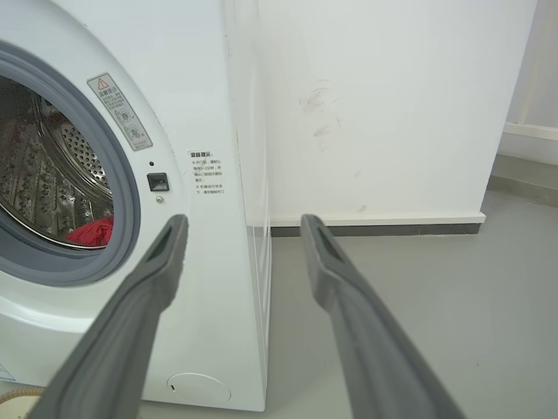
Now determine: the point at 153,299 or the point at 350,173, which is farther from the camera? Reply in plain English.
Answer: The point at 350,173 is more distant.
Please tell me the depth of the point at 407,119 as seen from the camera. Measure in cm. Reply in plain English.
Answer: Approximately 86.0 cm.
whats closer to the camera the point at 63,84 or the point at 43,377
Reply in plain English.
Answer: The closer one is the point at 63,84.
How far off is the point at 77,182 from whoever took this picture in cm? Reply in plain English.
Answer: 68.5 cm.
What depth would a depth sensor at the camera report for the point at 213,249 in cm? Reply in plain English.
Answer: About 33.9 cm from the camera.
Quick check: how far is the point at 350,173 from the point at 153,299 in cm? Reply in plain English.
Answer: Approximately 91.6 cm.
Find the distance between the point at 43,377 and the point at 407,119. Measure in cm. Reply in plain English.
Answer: I'd say 107.8 cm.
